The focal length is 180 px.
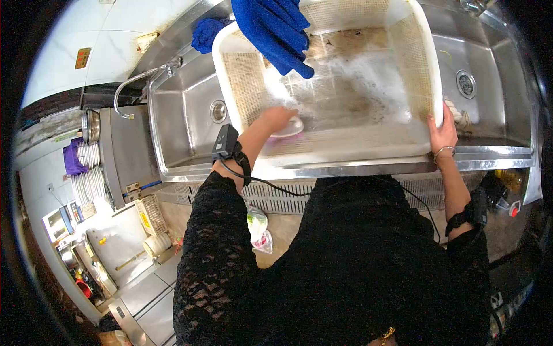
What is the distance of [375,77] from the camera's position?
431 millimetres

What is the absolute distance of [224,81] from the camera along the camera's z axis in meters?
0.430

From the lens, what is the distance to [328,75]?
0.487 meters

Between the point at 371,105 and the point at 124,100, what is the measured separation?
6.562 feet

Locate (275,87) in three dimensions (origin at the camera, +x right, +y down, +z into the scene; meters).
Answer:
(-0.036, -0.289, 0.561)

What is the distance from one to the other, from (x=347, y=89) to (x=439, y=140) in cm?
30.8

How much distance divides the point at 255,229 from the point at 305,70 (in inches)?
61.47

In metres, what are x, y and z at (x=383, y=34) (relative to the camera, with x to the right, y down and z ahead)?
(0.302, -0.423, 0.365)

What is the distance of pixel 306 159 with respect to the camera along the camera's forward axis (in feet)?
1.495

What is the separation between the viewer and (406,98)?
412 mm

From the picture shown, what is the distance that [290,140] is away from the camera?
21.53 inches

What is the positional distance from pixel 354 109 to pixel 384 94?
10.9cm

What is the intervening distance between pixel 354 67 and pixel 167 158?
3.017 ft

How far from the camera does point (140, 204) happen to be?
2542mm

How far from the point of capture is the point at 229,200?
0.266m

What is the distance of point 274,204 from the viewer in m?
1.647

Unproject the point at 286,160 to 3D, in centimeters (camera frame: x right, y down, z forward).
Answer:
(0.2, -3.1, 47.6)
